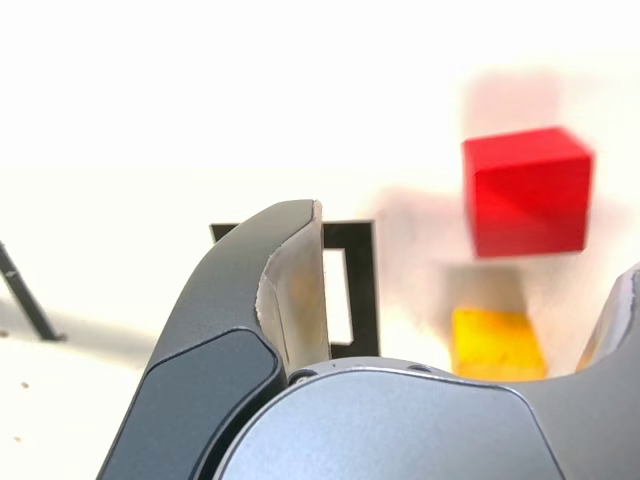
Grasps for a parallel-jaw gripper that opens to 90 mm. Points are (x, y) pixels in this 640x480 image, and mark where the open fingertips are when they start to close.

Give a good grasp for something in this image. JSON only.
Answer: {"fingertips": [[439, 192], [595, 175]]}

